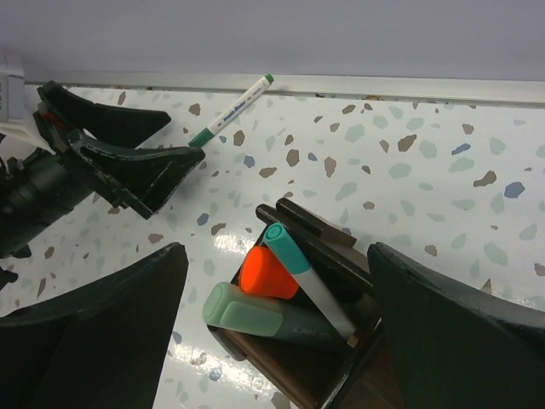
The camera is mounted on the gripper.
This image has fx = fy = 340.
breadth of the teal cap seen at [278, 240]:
1.1 cm.
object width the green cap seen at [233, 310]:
1.9 cm.
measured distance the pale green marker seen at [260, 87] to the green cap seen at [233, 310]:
28.4 cm.
